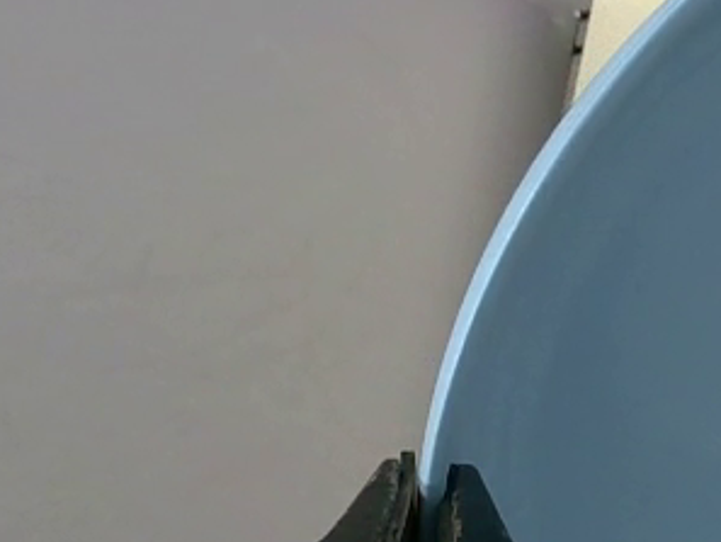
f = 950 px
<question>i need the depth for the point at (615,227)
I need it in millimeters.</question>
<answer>146</answer>
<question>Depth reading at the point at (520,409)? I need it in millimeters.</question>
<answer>150</answer>
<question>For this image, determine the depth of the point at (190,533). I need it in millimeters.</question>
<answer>529</answer>
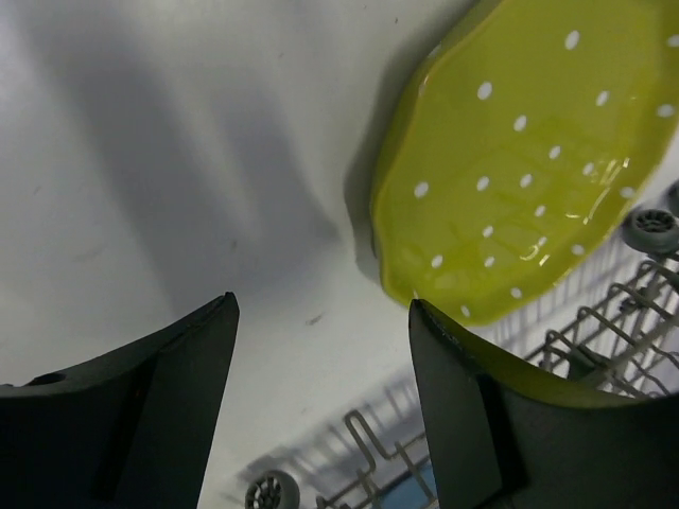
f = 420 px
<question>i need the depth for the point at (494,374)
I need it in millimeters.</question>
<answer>80</answer>
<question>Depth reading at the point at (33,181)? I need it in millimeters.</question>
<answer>128</answer>
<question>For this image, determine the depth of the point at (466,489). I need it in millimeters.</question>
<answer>84</answer>
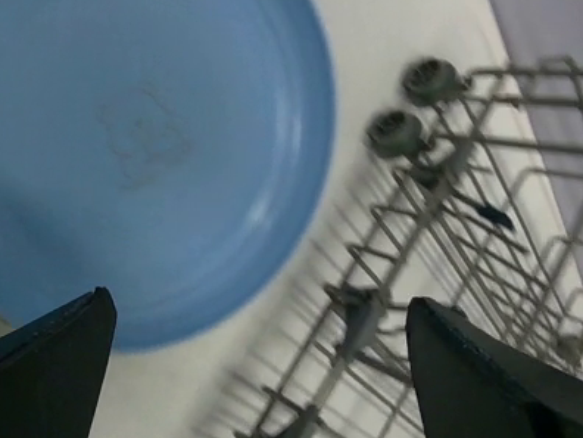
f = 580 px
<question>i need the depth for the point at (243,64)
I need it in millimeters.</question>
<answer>299</answer>
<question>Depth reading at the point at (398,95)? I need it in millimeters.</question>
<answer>397</answer>
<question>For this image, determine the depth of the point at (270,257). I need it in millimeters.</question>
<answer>321</answer>
